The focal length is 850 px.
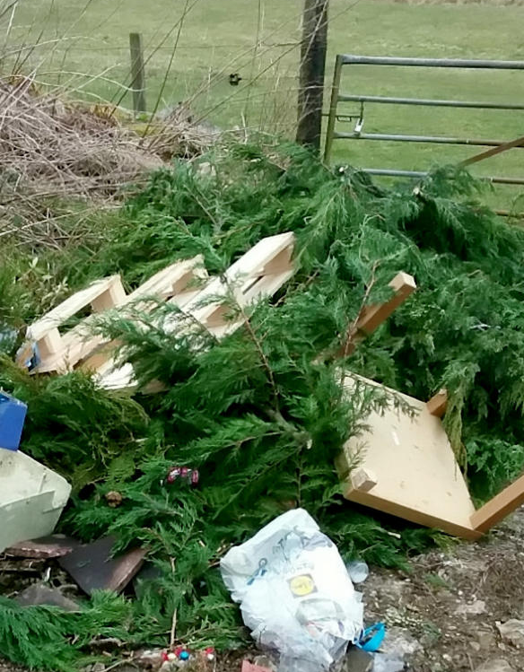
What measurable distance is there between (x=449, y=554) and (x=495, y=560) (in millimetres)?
160

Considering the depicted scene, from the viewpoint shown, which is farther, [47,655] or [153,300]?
[153,300]

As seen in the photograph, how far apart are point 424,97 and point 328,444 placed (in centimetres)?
573

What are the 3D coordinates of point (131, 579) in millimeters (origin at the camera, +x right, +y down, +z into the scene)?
(-402, 750, 2569)

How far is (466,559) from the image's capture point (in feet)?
9.65

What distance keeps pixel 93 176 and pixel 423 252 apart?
2690 mm

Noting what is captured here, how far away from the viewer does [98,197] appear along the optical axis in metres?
5.74

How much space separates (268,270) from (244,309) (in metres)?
0.71

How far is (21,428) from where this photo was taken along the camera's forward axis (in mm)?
2882

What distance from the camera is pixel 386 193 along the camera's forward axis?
4697 millimetres

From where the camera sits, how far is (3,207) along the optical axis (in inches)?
205

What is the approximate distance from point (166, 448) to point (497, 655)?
1.24 meters

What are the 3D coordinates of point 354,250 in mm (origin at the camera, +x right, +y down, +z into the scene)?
(383, -351, 3594)

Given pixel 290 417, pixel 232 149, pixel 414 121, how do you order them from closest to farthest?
pixel 290 417 → pixel 232 149 → pixel 414 121

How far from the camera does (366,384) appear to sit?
313cm

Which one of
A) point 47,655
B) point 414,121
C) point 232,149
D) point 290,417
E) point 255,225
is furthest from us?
point 414,121

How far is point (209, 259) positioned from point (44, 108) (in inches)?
136

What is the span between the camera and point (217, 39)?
6.71 m

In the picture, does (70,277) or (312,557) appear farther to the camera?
(70,277)

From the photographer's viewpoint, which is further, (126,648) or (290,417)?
(290,417)

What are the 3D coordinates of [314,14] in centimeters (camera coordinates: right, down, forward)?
(39, -245, 670)

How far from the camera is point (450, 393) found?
3.41 m

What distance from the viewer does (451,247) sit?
446 cm
